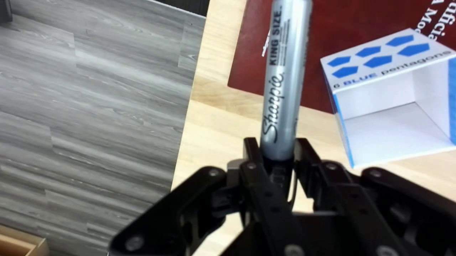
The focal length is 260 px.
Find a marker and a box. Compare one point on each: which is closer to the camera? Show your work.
Marker: pixel (283, 78), depth ~ 13.8 cm
Box: pixel (388, 60), depth ~ 22.6 cm
Depths: 13.8 < 22.6
Closer: marker
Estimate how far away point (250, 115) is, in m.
0.405
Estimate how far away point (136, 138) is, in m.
1.630
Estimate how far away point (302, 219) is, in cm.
9.4
